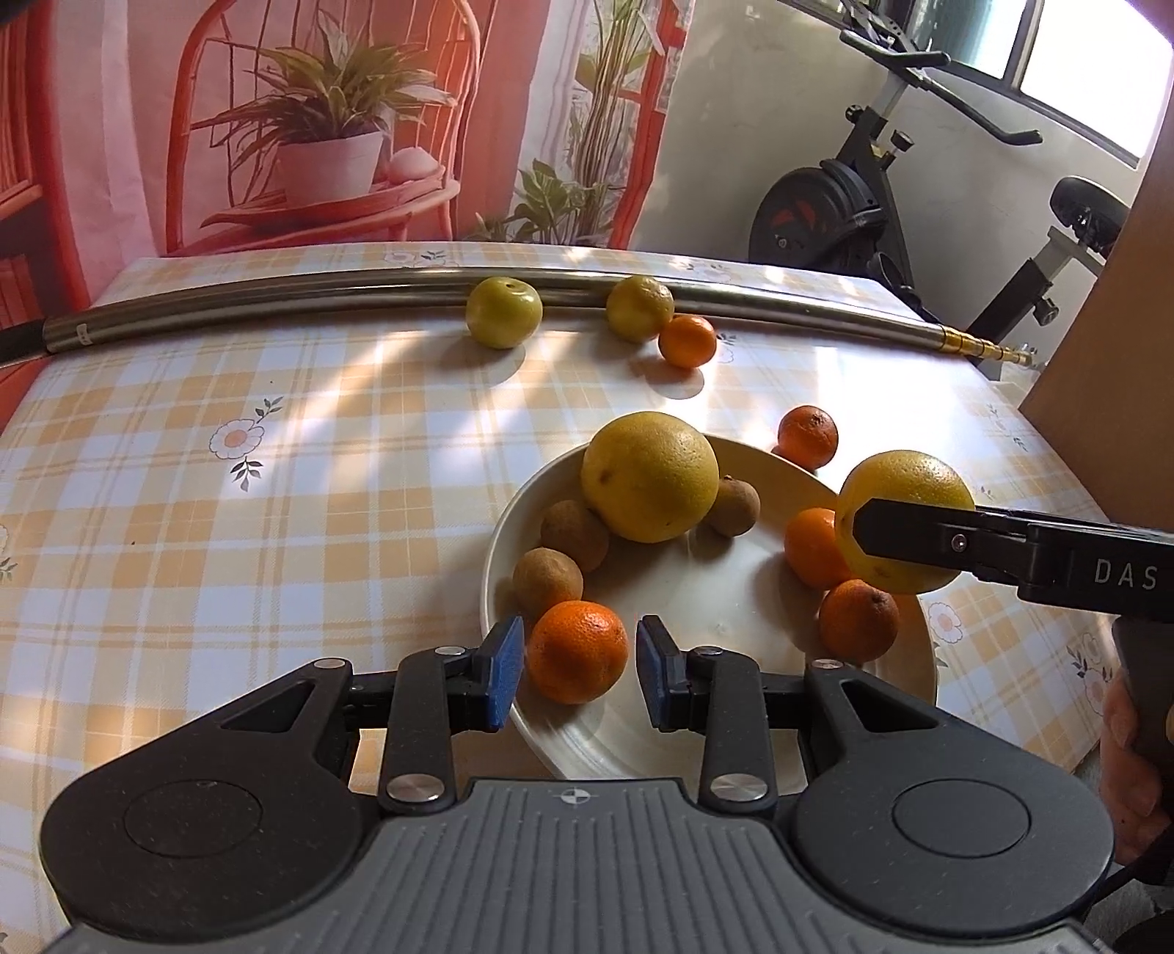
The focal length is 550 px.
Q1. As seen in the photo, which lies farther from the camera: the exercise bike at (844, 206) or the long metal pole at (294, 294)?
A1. the exercise bike

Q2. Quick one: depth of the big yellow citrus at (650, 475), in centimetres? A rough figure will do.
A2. 21 cm

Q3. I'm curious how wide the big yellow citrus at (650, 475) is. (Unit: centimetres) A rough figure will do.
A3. 5 cm

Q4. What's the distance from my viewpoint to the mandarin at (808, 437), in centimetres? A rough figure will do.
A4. 29 cm

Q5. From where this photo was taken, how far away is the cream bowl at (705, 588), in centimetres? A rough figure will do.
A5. 23 cm

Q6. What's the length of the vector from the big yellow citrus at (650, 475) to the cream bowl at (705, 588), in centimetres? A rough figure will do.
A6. 6 cm

